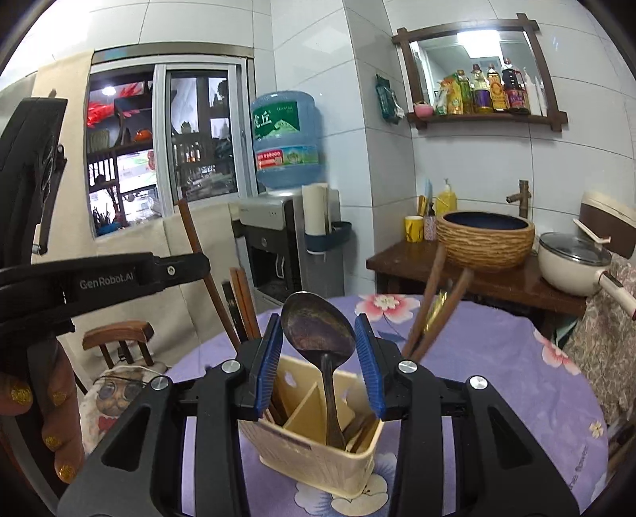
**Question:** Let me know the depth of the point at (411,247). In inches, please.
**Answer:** Approximately 37.4 inches.

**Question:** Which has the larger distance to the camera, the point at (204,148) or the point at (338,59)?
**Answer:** The point at (204,148).

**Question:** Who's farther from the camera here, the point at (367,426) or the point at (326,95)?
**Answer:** The point at (326,95).

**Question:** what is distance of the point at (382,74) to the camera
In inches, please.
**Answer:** Approximately 31.9 inches.

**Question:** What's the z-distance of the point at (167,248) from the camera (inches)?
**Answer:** Approximately 32.7 inches.

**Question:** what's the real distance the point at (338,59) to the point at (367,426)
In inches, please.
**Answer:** Approximately 42.7 inches.

